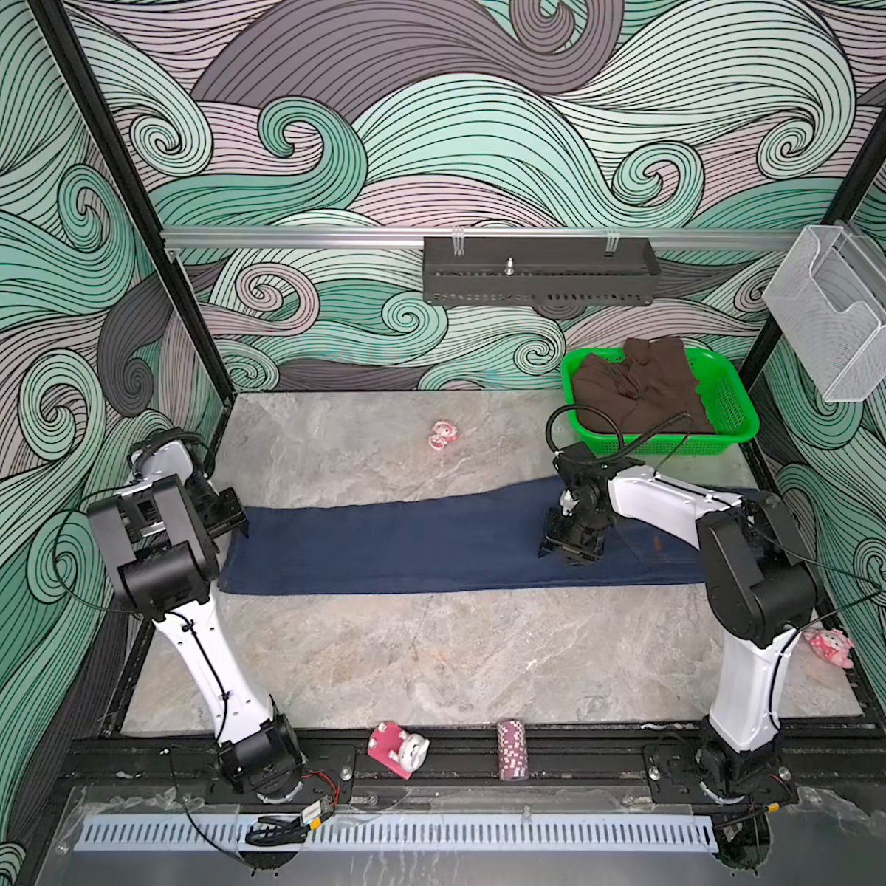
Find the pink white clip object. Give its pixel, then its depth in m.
(404, 753), 0.697 m
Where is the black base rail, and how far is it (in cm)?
(461, 765), 77.1 cm
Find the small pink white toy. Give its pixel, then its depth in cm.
(443, 432), 113.4 cm
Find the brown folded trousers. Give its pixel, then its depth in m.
(645, 391), 1.157 m
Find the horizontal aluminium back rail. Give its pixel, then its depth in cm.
(501, 238), 94.7 cm
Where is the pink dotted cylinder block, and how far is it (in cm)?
(513, 755), 73.3 cm
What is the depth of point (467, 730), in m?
0.81
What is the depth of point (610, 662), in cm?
85.6
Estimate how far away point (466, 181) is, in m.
0.92
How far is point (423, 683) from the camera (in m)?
0.83
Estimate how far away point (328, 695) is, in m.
0.82
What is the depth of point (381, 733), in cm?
77.3
